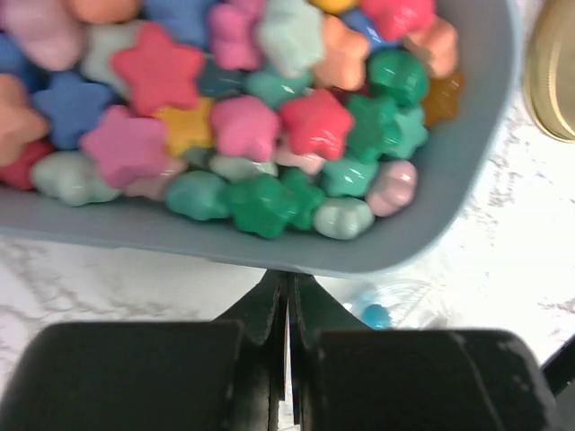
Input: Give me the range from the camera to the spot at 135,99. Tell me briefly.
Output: Estimated at 9.7 centimeters.
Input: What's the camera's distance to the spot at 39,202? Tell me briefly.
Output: 10.2 centimeters or so.
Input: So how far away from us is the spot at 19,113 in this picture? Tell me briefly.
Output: 9.2 centimeters or so.
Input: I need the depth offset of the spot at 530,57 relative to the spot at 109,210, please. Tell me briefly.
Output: Roughly 4.2 centimeters farther from the camera.
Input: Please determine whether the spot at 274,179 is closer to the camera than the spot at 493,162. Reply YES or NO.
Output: YES
